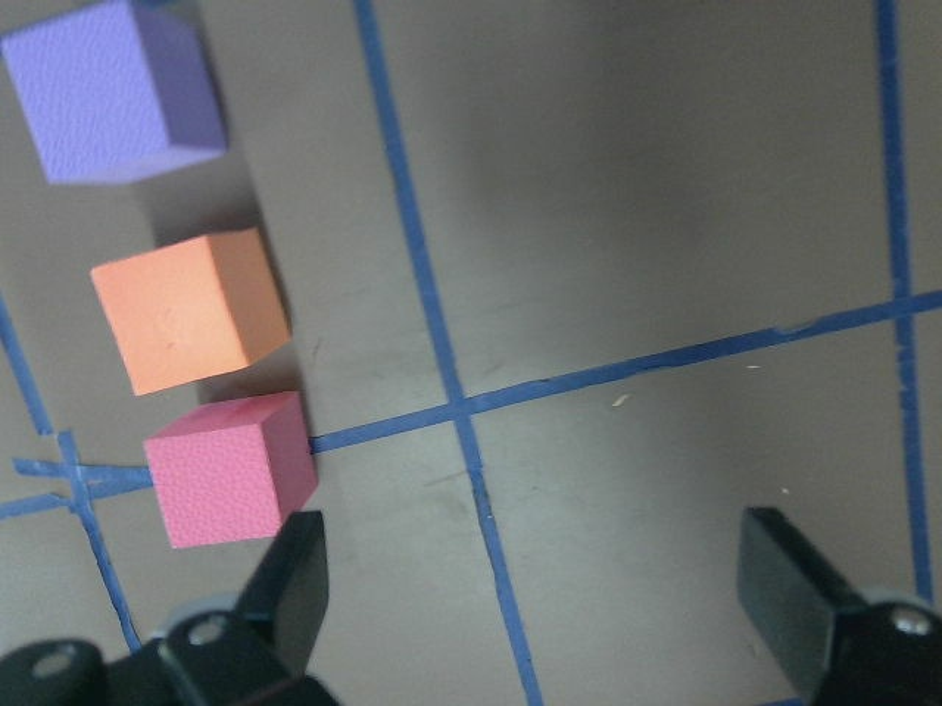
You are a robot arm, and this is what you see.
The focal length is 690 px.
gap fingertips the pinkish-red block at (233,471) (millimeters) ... 219
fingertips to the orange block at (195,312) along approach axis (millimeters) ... 161
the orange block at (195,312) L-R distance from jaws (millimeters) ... left 147
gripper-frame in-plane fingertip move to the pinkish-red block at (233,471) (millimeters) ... left 136, then down 55
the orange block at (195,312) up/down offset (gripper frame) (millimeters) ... up 23
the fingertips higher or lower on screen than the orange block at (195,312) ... lower
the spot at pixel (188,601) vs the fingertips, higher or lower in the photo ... lower
